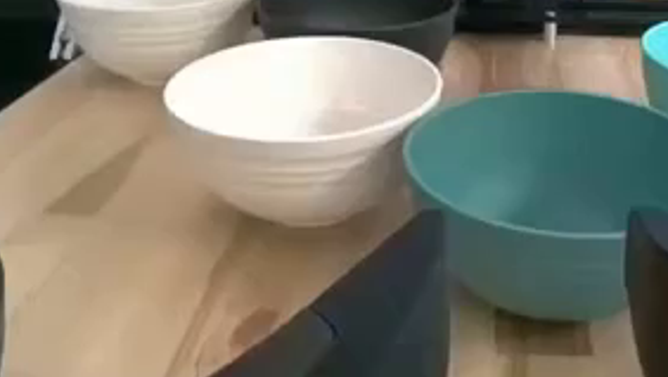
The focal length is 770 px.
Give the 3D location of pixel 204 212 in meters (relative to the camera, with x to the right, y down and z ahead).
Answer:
(-0.072, 0.013, 0.471)

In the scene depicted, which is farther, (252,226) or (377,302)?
(252,226)

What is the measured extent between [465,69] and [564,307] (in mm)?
356

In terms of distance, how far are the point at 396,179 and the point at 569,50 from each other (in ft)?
1.106

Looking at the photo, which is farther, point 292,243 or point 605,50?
point 605,50

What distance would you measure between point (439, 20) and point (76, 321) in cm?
29.6

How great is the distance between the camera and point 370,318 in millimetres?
74

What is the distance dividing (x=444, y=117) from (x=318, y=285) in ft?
0.347

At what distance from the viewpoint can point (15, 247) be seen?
45.3 centimetres

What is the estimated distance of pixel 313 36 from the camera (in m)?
0.537

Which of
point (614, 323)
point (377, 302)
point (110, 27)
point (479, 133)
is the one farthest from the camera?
point (110, 27)

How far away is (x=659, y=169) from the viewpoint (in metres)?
0.376

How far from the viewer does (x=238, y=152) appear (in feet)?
1.267

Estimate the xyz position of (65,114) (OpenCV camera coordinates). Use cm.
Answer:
(-19.1, -5.5, 59.9)

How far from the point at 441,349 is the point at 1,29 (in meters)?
0.949

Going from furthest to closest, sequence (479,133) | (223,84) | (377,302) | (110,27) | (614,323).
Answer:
(110,27), (223,84), (479,133), (614,323), (377,302)

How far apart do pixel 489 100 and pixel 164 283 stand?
0.630ft

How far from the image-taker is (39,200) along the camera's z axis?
1.623 ft

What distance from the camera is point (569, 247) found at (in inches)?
11.66

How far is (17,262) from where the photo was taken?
442mm

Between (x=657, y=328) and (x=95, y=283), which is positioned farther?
(x=95, y=283)

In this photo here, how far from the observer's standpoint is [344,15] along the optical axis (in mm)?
629

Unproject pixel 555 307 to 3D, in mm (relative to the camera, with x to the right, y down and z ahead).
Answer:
(95, 51, 326)
